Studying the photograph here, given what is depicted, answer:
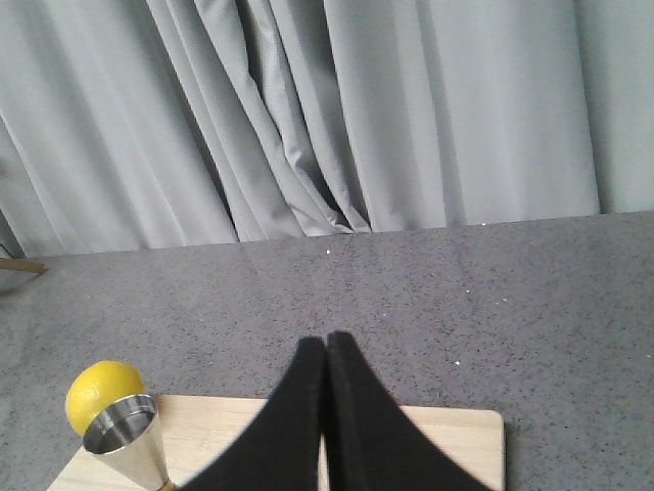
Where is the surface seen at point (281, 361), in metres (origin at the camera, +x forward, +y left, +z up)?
(0.533, 0.052, -0.135)

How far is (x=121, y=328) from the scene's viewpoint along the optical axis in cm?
68.2

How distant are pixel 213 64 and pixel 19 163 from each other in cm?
44.9

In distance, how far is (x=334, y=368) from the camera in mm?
96

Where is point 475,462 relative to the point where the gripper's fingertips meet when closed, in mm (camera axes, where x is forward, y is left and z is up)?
(238, -101, -129)

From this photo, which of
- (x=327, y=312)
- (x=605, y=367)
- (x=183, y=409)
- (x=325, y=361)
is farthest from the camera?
(x=327, y=312)

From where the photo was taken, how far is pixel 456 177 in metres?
0.68

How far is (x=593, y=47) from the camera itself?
0.55 m

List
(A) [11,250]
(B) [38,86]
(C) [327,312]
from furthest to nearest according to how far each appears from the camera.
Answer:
1. (A) [11,250]
2. (B) [38,86]
3. (C) [327,312]

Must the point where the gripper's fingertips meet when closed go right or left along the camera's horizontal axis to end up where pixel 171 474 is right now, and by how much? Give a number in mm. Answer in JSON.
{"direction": "left", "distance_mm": 133}

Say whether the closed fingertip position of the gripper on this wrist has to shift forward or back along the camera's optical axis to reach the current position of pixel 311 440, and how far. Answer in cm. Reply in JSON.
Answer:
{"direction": "back", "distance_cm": 4.4}

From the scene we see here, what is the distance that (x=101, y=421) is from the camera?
1.052 feet

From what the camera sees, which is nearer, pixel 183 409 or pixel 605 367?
pixel 605 367

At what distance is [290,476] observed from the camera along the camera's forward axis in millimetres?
64

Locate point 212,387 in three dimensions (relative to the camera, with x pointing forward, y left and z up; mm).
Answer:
(527, 124, -160)

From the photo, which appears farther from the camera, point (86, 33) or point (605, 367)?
point (86, 33)

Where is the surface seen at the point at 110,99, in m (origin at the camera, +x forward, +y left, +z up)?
(0.766, 0.334, 0.205)

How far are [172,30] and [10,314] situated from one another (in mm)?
522

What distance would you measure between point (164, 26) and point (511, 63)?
0.44 metres

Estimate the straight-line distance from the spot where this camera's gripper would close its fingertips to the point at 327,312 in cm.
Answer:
47.6

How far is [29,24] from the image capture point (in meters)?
0.73

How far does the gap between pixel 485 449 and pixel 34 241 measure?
0.93 metres

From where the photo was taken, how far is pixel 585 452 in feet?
1.18

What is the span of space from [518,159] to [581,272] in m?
0.16

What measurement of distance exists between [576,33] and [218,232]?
1.890 feet

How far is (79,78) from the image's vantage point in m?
0.78

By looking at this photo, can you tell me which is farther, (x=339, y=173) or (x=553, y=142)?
(x=339, y=173)
